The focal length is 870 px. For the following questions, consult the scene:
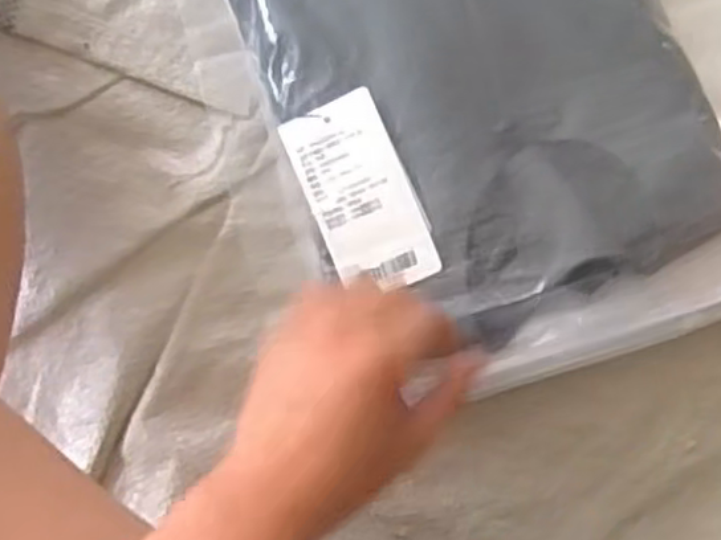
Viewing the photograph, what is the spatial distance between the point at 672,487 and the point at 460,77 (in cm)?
29.9

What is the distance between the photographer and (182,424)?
0.604m

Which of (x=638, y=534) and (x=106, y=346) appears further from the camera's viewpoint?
(x=106, y=346)

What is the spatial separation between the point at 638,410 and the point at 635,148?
179 mm

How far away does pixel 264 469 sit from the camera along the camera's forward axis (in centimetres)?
42.8

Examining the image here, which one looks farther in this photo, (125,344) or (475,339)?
(125,344)

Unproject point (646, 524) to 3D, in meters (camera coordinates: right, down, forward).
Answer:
(0.186, 0.167, 0.556)

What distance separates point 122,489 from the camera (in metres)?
0.614

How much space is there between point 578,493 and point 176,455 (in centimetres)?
25.9

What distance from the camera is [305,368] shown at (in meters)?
0.447

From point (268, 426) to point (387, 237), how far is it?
0.505 ft

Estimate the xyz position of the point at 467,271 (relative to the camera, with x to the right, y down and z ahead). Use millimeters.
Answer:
(66, 1, 530)

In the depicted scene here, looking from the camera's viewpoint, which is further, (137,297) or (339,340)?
(137,297)

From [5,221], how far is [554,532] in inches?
15.16

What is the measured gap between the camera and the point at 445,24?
1.744 feet

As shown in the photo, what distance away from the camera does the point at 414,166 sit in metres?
0.535

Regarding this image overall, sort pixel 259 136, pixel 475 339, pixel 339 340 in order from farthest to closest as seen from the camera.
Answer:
1. pixel 259 136
2. pixel 475 339
3. pixel 339 340

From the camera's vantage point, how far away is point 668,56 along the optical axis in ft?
1.686

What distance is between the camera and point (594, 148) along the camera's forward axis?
0.520 meters

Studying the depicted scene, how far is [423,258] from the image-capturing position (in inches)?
21.23

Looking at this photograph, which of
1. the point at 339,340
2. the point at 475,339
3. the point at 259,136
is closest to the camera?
the point at 339,340

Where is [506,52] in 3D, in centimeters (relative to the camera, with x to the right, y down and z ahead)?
(9.2, -13.7, 53.2)

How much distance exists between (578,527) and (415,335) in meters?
0.199
